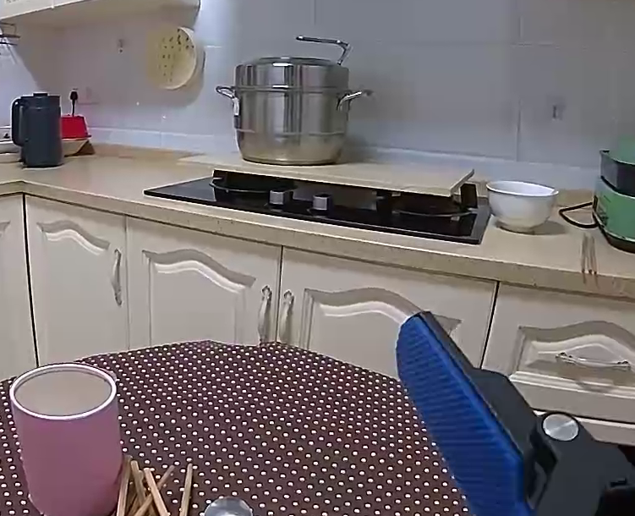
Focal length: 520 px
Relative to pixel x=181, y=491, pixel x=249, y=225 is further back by 22.7 inches.
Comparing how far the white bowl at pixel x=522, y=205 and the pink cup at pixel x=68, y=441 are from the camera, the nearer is the pink cup.
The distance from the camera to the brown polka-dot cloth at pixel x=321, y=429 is 20.1 inches.
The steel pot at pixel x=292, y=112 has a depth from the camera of 44.1 inches.
